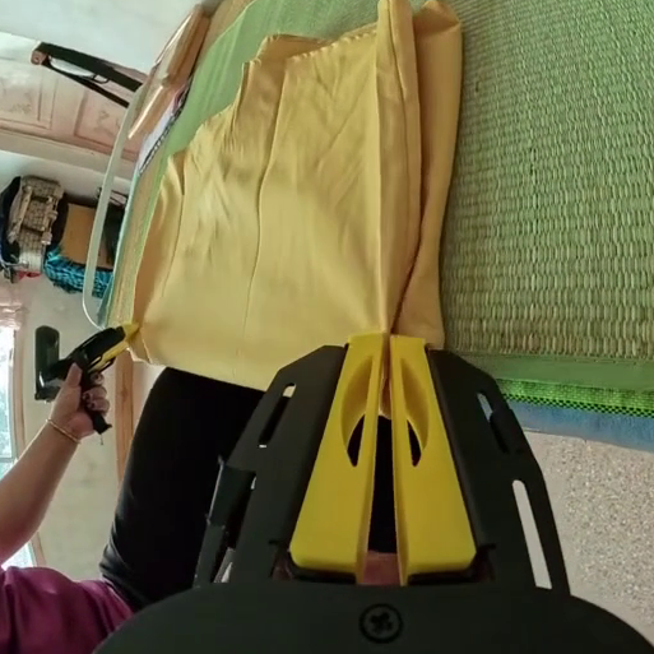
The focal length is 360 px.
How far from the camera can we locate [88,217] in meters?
2.092

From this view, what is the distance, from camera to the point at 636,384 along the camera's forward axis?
0.106 meters

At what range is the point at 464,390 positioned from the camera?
91 millimetres

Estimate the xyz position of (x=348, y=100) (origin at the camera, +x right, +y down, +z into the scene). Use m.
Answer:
(0.012, -0.189, 0.266)

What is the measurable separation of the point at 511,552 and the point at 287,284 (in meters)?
0.247

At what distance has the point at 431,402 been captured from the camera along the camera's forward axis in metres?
0.089

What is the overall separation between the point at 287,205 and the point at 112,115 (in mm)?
1794

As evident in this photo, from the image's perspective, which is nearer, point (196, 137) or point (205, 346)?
point (205, 346)

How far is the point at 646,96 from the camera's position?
0.110 metres

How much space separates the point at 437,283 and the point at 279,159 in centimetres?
21.2

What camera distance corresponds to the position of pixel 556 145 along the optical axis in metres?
0.148

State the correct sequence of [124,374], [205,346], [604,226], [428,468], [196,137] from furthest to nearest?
[124,374]
[196,137]
[205,346]
[604,226]
[428,468]

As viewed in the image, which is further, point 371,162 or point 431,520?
point 371,162

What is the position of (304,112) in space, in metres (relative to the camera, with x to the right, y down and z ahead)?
(-0.028, -0.203, 0.310)

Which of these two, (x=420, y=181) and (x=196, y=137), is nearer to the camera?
(x=420, y=181)

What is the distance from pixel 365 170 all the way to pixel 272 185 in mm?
114

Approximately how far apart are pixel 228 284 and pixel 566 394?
31.6cm

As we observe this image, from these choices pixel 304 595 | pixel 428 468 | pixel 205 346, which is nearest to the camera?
pixel 304 595

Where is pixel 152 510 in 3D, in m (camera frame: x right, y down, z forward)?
(-0.231, 0.226, 0.395)

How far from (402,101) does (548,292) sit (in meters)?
0.147

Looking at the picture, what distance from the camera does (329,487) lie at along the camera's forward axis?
7.0 centimetres

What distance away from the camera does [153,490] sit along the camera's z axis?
0.406 m

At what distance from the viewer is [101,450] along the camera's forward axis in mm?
2694
